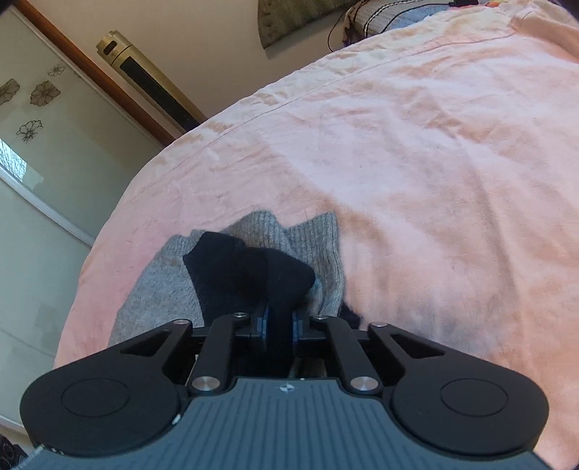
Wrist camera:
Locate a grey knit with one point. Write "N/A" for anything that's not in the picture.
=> (163, 286)
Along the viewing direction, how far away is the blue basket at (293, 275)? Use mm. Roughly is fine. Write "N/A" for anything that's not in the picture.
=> N/A
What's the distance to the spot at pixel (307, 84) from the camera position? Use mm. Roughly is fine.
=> about 359 millimetres
